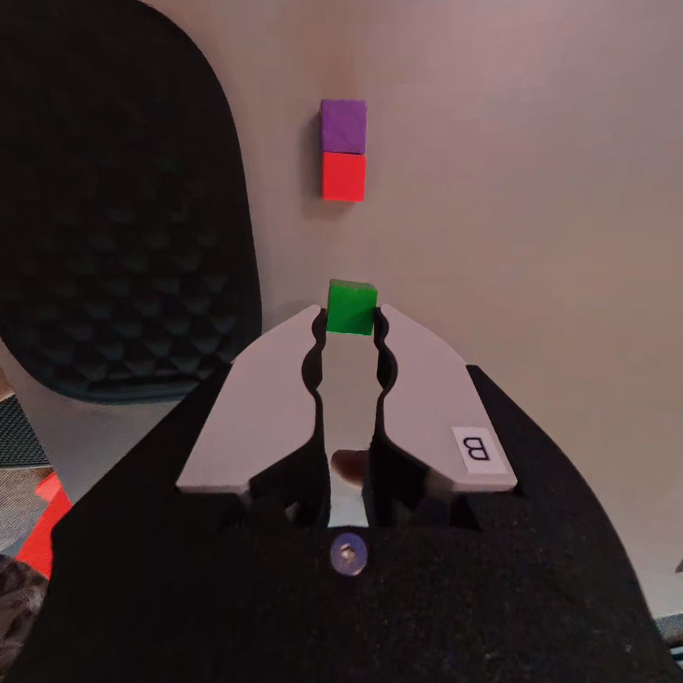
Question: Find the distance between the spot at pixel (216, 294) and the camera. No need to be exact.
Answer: 16 cm.

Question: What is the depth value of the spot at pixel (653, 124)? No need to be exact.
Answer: 17 cm.

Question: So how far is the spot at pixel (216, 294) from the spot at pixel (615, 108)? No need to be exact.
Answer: 23 cm.

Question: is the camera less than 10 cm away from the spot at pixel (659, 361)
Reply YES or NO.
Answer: NO.

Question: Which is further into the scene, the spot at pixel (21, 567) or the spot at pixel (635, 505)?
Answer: The spot at pixel (21, 567).

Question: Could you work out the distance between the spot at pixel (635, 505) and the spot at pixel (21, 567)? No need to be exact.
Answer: 62 cm.

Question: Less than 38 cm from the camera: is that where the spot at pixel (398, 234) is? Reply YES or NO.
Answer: YES.

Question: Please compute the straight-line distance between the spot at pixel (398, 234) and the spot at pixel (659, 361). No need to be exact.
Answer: 23 cm.

